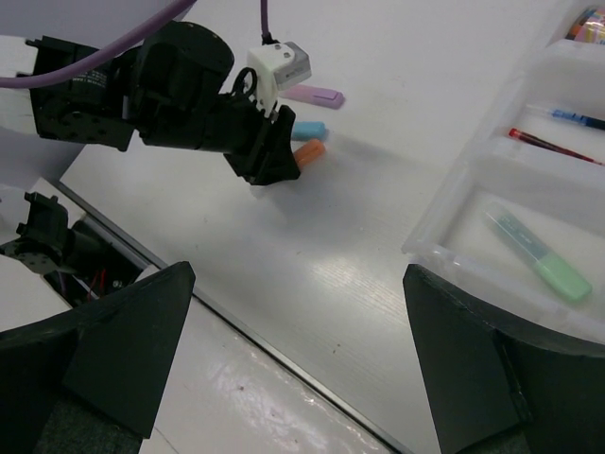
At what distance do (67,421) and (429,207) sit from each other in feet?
1.164

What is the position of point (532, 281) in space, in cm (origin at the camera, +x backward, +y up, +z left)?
(-34.9, -5.4, -21.1)

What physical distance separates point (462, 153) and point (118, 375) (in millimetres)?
384

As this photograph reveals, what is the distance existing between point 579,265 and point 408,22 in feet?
1.339

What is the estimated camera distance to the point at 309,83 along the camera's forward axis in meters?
0.570

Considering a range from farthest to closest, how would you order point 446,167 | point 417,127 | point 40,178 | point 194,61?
point 40,178 → point 417,127 → point 446,167 → point 194,61

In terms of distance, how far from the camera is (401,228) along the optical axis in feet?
1.392

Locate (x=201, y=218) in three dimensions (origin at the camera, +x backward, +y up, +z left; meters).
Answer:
(-0.542, 0.008, 0.160)

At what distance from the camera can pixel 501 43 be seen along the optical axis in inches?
18.57

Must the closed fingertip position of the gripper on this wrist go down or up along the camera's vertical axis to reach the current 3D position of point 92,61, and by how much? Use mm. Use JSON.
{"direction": "up", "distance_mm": 143}

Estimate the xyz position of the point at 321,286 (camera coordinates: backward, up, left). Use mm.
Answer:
(-432, -72, -13)

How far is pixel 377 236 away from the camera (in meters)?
0.430

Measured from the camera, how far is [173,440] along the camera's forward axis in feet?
1.385

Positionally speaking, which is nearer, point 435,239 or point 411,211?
point 435,239

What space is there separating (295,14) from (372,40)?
0.179 meters

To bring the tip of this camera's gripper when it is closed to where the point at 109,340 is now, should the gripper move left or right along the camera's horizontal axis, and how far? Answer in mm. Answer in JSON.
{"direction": "left", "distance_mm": 44}

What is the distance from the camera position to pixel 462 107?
1.494 feet

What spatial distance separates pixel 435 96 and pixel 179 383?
1.578 feet

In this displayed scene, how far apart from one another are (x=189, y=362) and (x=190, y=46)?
35.3cm

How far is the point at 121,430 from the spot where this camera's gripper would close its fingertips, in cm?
7.7

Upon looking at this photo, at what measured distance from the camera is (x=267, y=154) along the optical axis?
427 millimetres

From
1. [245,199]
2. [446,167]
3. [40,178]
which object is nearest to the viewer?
[446,167]

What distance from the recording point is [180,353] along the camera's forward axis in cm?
46.2

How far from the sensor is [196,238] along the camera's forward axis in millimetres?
532

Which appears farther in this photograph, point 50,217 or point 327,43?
point 327,43

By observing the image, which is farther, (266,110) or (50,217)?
(50,217)

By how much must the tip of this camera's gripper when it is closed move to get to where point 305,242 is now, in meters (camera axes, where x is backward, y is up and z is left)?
(-0.313, -0.004, 0.001)
